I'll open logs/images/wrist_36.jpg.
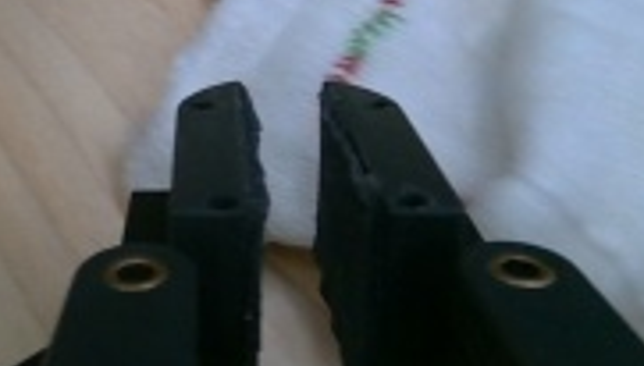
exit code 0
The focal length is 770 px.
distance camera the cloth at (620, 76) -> 12.9 cm
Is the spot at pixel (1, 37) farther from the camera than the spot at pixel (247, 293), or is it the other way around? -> The spot at pixel (1, 37)
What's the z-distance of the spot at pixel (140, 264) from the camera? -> 6.9 cm
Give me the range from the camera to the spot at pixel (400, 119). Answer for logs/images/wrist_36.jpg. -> 9.5 cm
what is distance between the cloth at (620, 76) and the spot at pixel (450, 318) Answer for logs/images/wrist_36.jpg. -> 6.8 cm
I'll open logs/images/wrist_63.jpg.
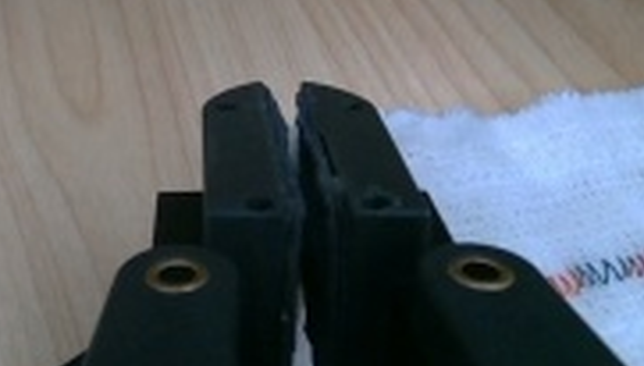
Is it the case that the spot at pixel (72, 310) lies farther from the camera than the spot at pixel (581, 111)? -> No
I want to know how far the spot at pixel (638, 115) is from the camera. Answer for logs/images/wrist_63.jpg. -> 17.0 cm
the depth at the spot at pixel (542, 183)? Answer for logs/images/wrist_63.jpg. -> 15.6 cm
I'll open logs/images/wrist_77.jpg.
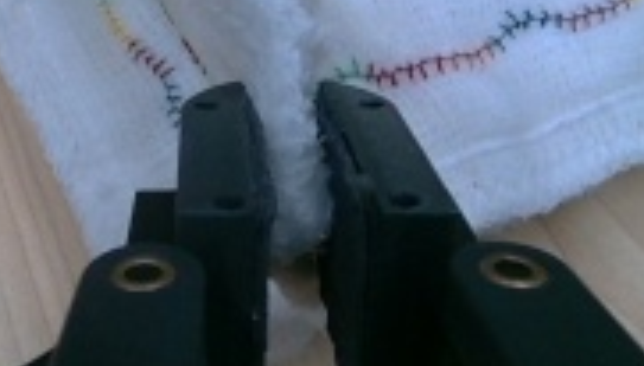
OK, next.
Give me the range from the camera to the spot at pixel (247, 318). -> 7.6 cm
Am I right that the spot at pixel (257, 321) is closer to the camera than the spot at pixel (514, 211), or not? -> Yes
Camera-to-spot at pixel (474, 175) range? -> 13.4 cm
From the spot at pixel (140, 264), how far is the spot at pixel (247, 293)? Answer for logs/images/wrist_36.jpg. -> 1.2 cm
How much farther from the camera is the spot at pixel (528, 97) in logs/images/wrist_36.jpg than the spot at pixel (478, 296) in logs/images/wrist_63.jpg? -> 4.3 cm
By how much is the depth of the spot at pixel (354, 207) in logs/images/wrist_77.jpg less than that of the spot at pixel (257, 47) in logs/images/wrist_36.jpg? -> 6.1 cm
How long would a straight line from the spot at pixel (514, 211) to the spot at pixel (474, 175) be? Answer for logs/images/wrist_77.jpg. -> 0.8 cm
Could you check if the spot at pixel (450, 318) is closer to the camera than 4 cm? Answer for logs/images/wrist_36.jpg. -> No
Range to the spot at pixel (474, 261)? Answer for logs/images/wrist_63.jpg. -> 7.4 cm
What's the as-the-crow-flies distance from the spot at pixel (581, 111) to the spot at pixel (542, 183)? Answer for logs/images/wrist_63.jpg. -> 2.1 cm
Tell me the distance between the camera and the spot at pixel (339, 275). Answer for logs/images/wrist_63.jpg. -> 7.9 cm
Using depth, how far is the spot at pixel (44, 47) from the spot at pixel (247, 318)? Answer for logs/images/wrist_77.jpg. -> 9.5 cm
